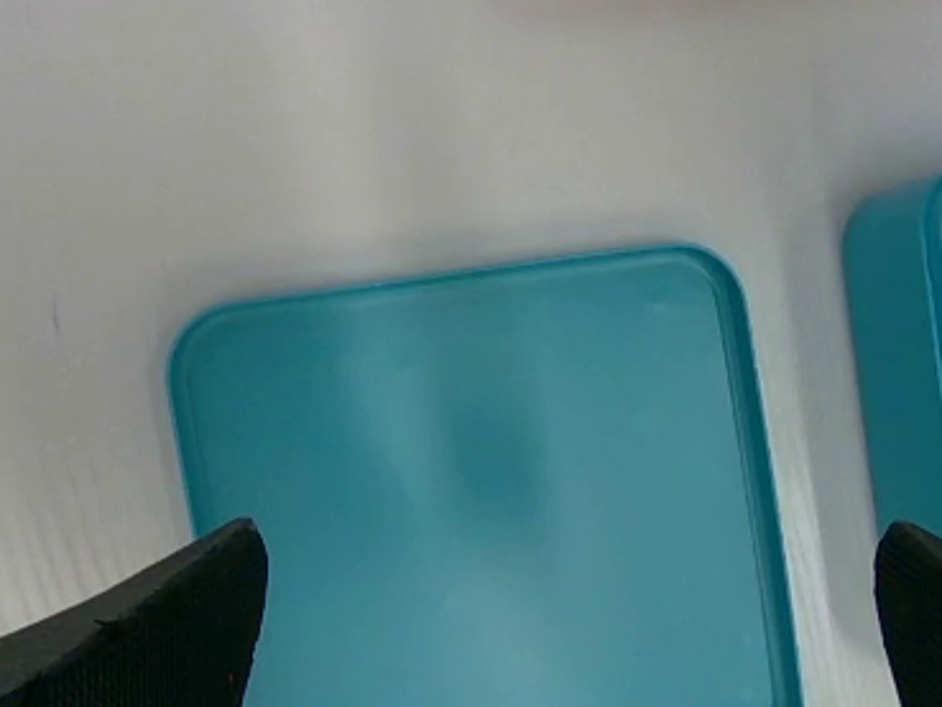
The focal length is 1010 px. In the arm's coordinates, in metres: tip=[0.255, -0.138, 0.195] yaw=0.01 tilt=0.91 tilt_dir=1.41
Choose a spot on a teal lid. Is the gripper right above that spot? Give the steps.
Teal lid: at (488, 550)
Spot straight below the gripper: (452, 491)
Gap right in the picture ~ 0.012 m
Gap up in the picture ~ -0.019 m
Picture right, in the arm's axes = (cos(yaw), sin(yaw)) = (cos(0.01), sin(0.01)) = (1.000, 0.010)
Picture up, in the arm's axes = (-sin(yaw), cos(yaw)) = (-0.010, 1.000)
Move = gap right * picture right + gap up * picture up = 0.012 * (1.000, 0.010) + (-0.019) * (-0.010, 1.000) = (0.012, -0.019) m
Goal = tip + move = (0.255, -0.138) + (0.012, -0.019) = (0.267, -0.157) m
Distance to move = sqrt(0.012**2 + (-0.019)**2) = 0.022 m
Lined up (within 0.02 m)? 0.022 >= 0.02, so no
